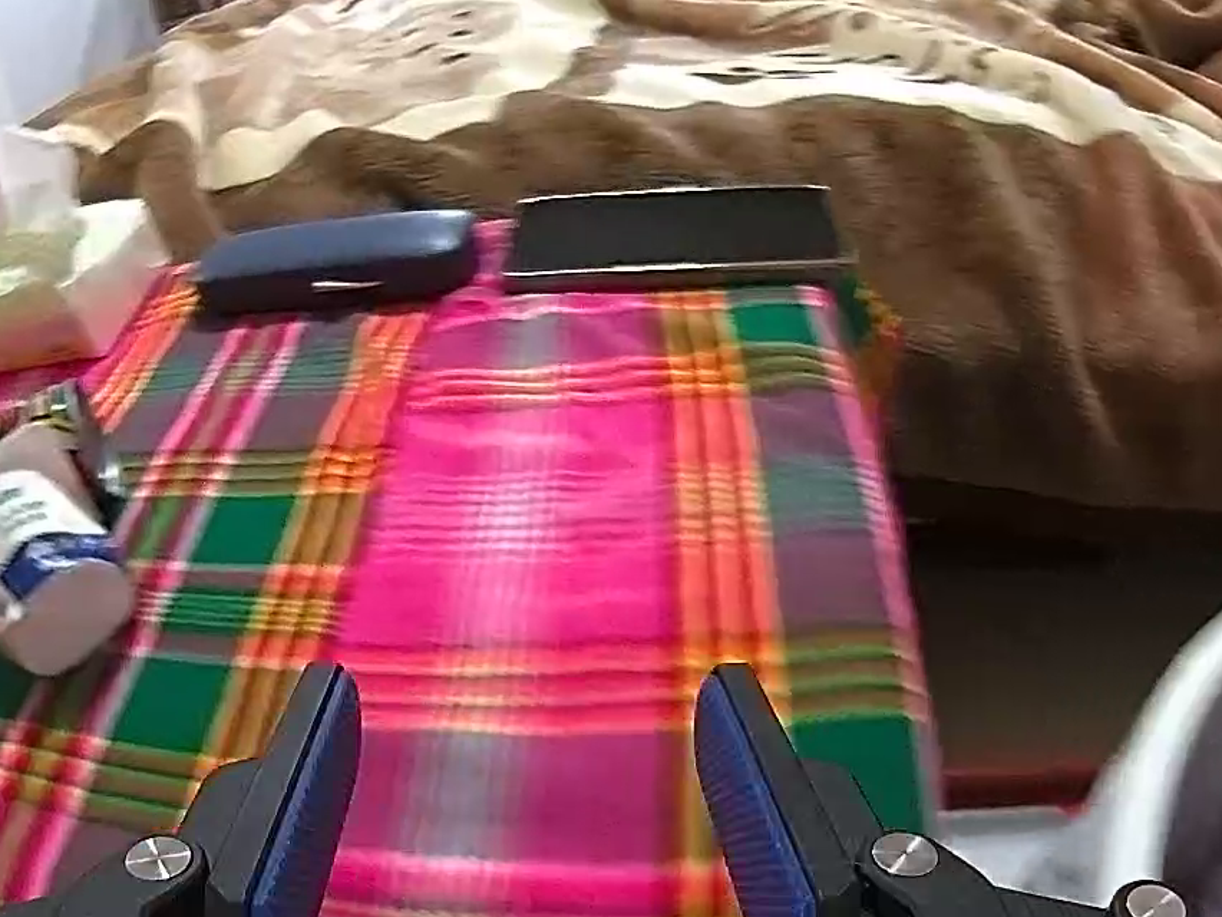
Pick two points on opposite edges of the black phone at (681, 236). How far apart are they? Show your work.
Actual size ≈ 15.1 cm
Endpoints: (511, 244), (836, 230)
Apparent size = √((836 − 511)² + (244 − 230)²) = 325 px
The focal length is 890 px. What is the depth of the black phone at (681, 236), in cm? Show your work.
Depth = focal length × actual size / apparent size = 890 × 15.1 / 325 = 41.4 cm
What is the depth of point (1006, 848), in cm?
38.6
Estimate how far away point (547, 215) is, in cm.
41.7
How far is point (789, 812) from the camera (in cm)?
8.5
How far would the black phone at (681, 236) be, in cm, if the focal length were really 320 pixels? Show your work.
Depth = focal length × actual size / apparent size = 320 × 15.1 / 325 = 14.9 cm
